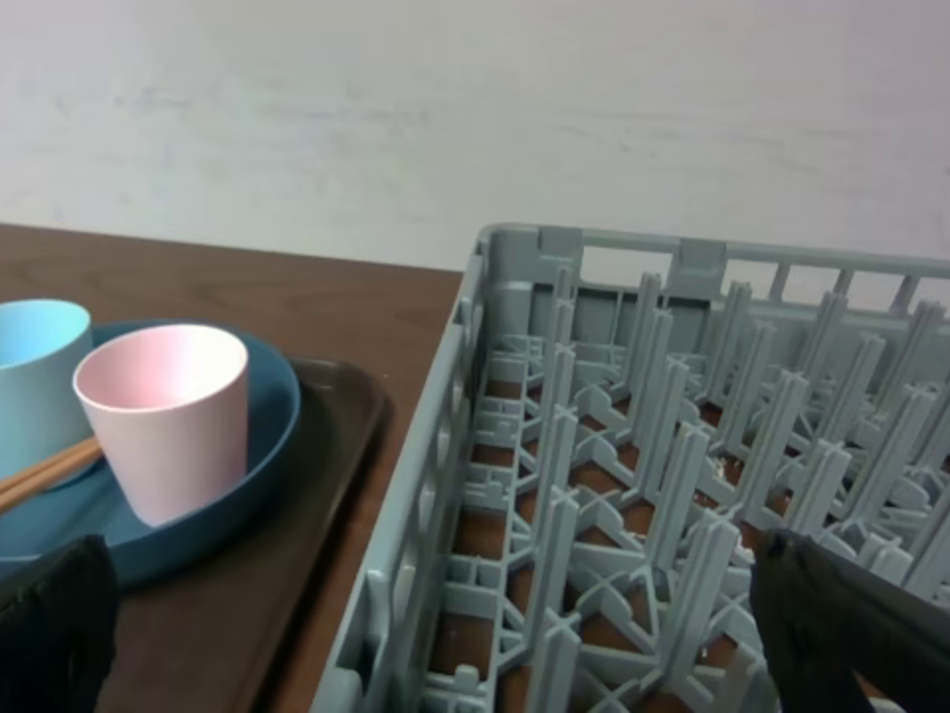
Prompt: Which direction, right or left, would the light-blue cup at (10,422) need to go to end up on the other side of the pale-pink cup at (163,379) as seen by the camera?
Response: right

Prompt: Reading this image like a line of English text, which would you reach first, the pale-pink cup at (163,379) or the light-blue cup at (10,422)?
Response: the light-blue cup

